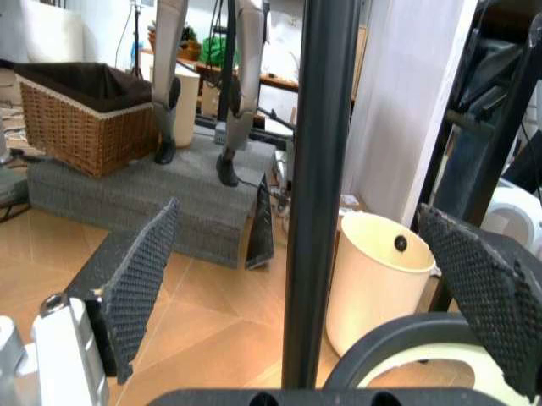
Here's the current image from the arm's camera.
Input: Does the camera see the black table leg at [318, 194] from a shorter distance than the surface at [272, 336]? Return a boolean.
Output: true
